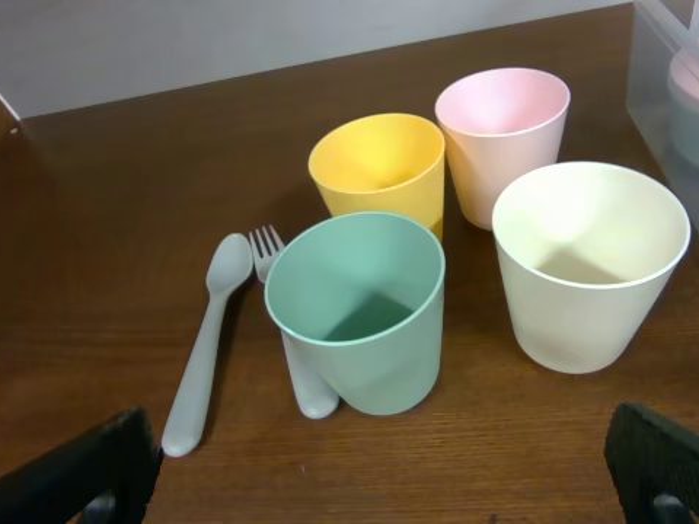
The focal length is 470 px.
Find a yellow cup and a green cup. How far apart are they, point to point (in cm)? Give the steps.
Yellow cup: pixel (377, 157), depth ≈ 29.8 cm
Green cup: pixel (354, 283), depth ≈ 25.1 cm
Difference across the image ≈ 7.8 cm
Depth difference = 29.8 - 25.1 = 4.7 cm
Total distance = sqrt(difference across the image^2 + depth difference^2) = sqrt(7.8^2 + 4.7^2) = 9.1 cm
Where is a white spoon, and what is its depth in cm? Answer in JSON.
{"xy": [232, 262], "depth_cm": 33.2}
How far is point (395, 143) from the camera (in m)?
0.291
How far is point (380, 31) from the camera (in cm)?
55.1
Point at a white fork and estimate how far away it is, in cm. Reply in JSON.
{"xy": [316, 398], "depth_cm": 25.2}
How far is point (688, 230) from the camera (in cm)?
17.9
